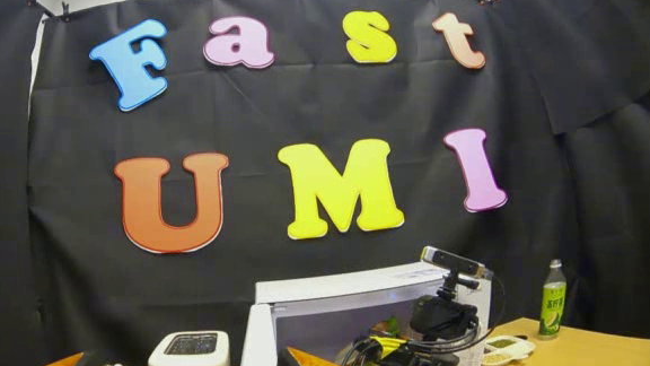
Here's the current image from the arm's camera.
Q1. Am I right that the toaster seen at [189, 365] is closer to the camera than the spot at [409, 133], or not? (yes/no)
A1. Yes

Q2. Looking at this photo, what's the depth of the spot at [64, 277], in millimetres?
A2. Roughly 699 mm from the viewpoint.

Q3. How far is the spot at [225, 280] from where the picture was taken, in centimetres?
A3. Maybe 85.2 cm.

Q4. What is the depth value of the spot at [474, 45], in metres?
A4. Roughly 1.223 m.

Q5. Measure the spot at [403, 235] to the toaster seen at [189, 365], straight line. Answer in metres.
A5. About 0.731 m.

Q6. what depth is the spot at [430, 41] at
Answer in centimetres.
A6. 120.5 cm, roughly.

